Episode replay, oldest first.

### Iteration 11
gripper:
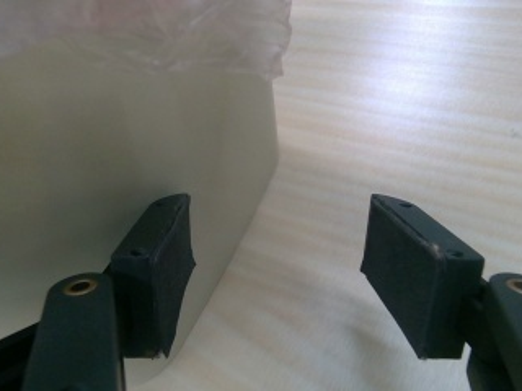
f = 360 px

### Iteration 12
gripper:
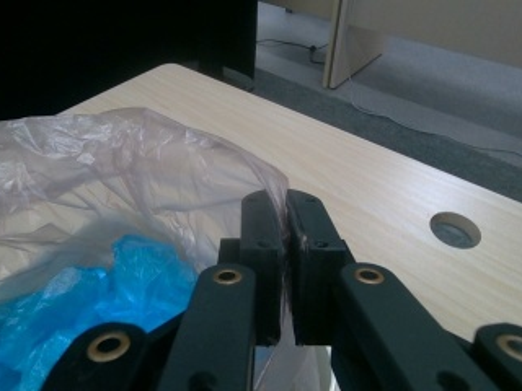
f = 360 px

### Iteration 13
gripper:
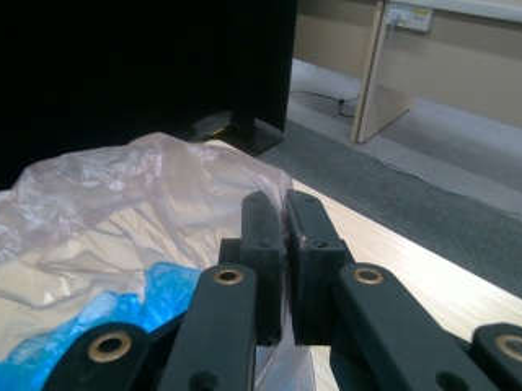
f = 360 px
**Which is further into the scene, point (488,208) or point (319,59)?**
Point (319,59)

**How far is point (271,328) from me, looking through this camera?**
About 7.8 centimeters

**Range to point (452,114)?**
About 211.0 centimeters

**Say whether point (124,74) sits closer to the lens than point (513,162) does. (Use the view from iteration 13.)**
Yes

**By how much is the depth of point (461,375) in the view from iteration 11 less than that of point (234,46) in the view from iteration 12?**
142.4 centimeters

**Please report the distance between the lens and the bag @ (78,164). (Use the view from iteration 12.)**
About 15.8 centimeters

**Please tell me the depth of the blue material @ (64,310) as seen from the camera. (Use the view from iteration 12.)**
About 15.6 centimeters

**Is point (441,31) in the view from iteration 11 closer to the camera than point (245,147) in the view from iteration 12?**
Yes

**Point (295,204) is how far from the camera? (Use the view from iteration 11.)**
About 16.3 centimeters

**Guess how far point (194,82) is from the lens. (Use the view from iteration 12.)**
About 60.1 centimeters

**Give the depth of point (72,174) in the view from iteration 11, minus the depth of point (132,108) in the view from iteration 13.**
-121.0 centimeters

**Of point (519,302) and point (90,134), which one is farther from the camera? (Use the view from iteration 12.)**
Point (519,302)

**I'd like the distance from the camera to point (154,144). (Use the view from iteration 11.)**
About 8.0 centimeters

